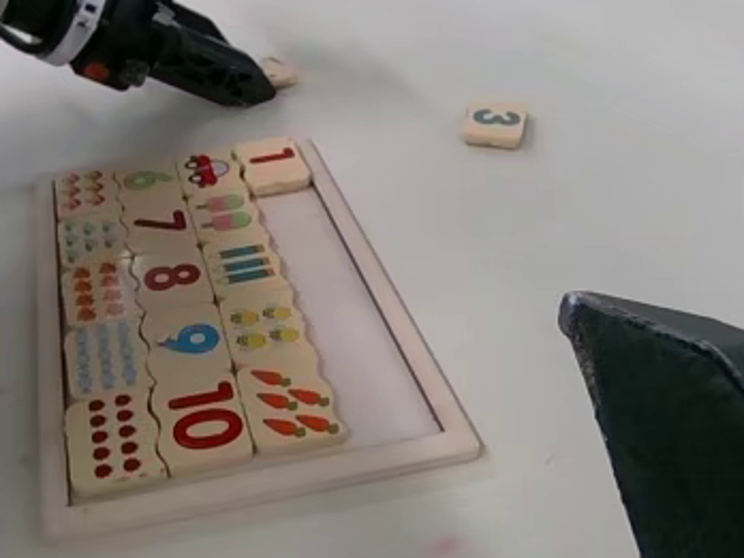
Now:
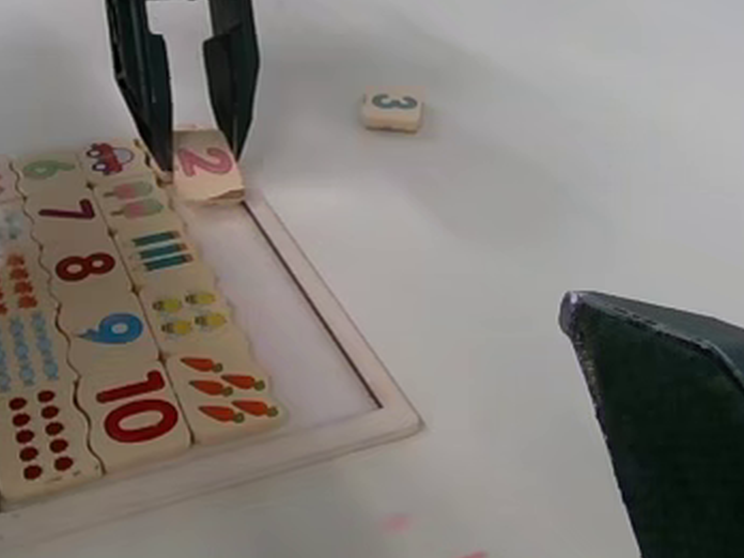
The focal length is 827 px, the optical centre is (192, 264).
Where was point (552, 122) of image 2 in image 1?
[667, 140]
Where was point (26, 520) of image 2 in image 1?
[94, 515]
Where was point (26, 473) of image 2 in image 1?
[97, 471]
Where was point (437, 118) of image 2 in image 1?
[540, 132]
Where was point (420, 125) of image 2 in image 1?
[521, 141]
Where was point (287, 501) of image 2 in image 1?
[340, 516]
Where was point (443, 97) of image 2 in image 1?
[549, 108]
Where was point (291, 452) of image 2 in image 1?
[349, 469]
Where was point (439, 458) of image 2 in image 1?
[497, 486]
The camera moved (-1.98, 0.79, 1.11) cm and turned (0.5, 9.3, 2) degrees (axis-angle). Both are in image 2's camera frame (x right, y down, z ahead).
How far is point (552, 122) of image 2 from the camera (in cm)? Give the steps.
Match in image 1: (667, 140)
Lens distortion: too large to triangulate
Estimated depth: about 38.2 cm
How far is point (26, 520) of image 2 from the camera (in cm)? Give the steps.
Match in image 1: (94, 515)
Lens distortion: small
With the camera's turn undone = (94, 515) rotated by (-0.5, -9.3, -2) degrees = (-37, 537)
Disparity in x = -37 - 26 = -63 px
Pixels from centre = -37 - 192 = -229 px
Depth = (focal length * move right - pixels from centre * move ahead) / disparity = (827 * (-1.98) - (-229) * 1.11) / (-63) = (-1637.46 - (-254.19)) / (-63) = -1383.27 / (-63) = 22.0 cm
